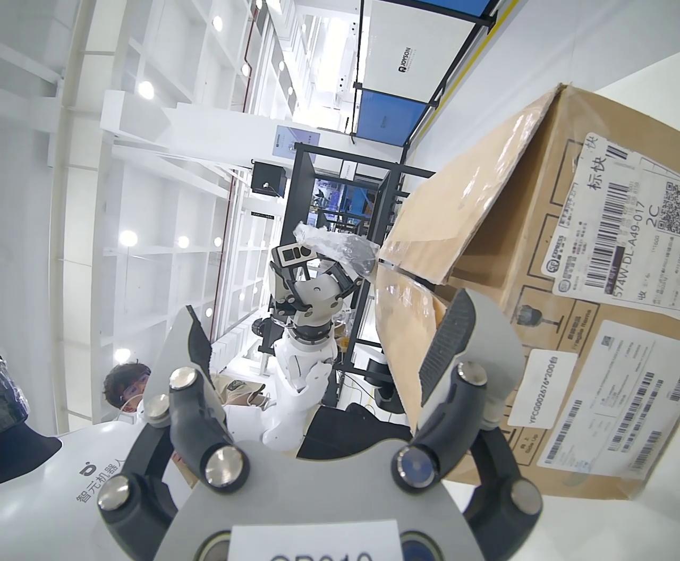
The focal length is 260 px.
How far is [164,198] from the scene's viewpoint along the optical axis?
13.371 ft

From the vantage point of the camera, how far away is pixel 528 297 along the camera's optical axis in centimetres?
13.9

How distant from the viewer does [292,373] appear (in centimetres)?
42.5

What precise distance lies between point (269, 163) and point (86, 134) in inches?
87.54

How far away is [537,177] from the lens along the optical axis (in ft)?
0.430

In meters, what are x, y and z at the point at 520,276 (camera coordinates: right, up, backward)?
(0.103, -0.002, -0.138)

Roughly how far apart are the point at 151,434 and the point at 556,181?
203 millimetres

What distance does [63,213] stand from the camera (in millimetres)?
3039

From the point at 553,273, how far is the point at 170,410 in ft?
0.603

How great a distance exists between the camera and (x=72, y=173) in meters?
3.010

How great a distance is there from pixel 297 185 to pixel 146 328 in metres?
4.278

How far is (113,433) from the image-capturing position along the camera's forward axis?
1.333ft

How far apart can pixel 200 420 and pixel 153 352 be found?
512.7cm

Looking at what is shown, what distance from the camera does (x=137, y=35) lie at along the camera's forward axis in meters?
2.948

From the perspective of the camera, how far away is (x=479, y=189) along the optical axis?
16.5 centimetres

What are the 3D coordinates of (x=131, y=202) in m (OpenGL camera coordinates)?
(-2.850, 1.005, -3.601)

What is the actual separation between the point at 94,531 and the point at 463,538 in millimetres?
468

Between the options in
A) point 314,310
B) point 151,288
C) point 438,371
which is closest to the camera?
point 438,371

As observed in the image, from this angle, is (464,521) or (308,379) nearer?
(464,521)

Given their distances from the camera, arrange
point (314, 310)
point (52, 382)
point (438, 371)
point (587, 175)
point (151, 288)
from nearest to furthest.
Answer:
point (438, 371) < point (587, 175) < point (314, 310) < point (52, 382) < point (151, 288)

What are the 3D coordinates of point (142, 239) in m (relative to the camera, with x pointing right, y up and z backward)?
(-2.834, 0.499, -3.822)

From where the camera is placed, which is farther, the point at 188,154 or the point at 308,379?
the point at 188,154

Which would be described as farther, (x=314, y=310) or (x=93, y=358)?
(x=93, y=358)
